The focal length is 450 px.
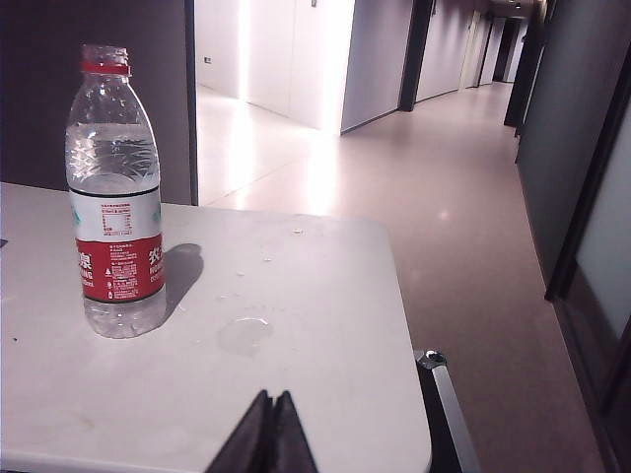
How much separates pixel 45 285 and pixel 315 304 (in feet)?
0.864

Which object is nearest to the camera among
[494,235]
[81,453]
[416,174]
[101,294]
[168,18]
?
[81,453]

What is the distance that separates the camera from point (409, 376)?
14.25 inches

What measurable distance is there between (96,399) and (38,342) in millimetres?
91

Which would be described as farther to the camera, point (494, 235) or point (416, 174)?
point (416, 174)

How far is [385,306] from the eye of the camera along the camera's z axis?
45.4 cm

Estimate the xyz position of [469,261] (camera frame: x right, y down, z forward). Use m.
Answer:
(0.768, 0.137, 2.322)

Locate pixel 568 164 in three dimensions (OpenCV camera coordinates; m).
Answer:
(1.175, -0.338, 2.143)

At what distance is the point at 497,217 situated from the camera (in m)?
2.970

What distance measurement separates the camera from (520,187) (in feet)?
11.980

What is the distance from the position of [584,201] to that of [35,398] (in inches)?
76.69

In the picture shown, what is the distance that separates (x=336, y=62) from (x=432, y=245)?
2871 millimetres

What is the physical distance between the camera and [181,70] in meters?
2.160

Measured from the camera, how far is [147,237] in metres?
0.353

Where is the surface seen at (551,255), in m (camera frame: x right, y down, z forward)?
(1.092, 0.098, 2.136)

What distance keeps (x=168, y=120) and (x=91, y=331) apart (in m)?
1.950

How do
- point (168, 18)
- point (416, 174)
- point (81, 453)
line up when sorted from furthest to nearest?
point (416, 174), point (168, 18), point (81, 453)

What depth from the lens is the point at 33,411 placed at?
0.297 meters

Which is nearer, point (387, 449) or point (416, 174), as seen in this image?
point (387, 449)

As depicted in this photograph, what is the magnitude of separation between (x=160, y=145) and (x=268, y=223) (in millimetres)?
1698

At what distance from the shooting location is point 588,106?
199.6cm

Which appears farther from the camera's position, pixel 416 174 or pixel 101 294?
pixel 416 174

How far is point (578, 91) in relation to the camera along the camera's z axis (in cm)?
224.8
